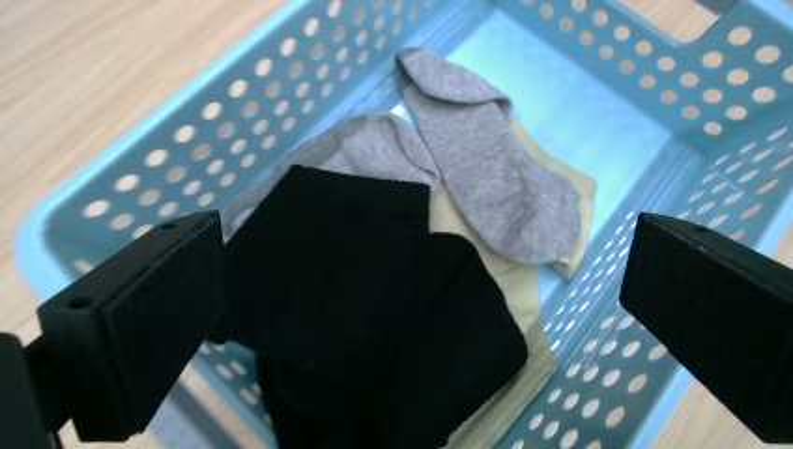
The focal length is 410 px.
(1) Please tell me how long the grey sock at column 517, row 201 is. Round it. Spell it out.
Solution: Fifteen centimetres.
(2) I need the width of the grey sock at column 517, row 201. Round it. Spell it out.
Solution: Five centimetres.
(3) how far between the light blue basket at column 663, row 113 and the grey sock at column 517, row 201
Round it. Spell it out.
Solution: Twelve centimetres.
